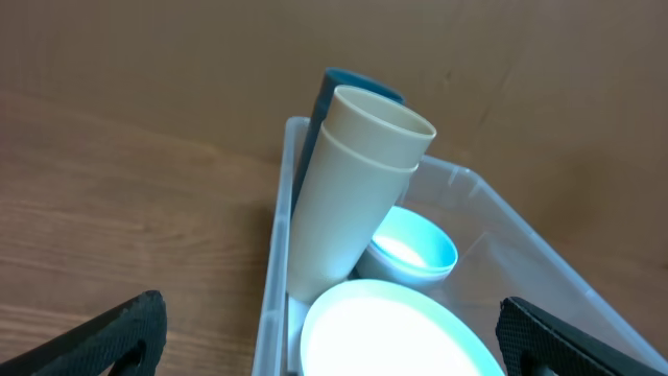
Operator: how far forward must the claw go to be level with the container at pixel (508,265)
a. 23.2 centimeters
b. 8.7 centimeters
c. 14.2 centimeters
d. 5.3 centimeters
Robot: a
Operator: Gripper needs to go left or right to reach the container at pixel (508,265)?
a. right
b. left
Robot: a
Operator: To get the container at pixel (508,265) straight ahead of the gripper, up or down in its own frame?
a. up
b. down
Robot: b
